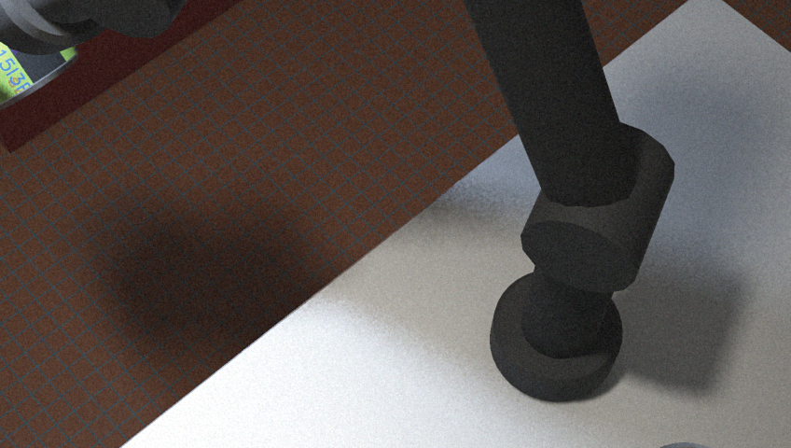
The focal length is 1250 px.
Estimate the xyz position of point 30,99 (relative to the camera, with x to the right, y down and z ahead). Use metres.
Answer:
(-0.520, -0.177, 1.779)

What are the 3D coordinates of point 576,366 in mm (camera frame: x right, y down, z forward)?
(125, 98, 863)

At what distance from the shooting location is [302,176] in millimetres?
1830

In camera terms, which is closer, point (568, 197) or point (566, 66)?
point (566, 66)

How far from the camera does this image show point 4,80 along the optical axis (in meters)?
0.84

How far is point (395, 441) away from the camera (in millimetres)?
869

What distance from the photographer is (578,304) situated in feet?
2.60

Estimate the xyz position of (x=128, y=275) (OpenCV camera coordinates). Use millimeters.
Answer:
(-373, 72, 1741)

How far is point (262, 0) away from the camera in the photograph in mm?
1991

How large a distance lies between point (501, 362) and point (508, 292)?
0.164 ft

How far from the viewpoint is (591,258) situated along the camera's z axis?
0.71m

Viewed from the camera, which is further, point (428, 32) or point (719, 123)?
point (428, 32)

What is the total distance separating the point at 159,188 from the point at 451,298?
3.193 ft

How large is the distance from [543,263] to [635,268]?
0.195 ft

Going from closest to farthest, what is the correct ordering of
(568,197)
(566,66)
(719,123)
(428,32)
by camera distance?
(566,66)
(568,197)
(719,123)
(428,32)

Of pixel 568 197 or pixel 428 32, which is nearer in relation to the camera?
pixel 568 197

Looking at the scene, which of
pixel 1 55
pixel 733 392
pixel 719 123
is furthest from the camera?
pixel 719 123

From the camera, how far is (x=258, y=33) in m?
1.96

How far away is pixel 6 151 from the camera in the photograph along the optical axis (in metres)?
1.84

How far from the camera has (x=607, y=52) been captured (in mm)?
1960

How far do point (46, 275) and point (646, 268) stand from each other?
1044 mm

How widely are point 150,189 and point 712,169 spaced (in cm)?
102.2

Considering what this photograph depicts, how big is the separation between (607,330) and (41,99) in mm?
1159
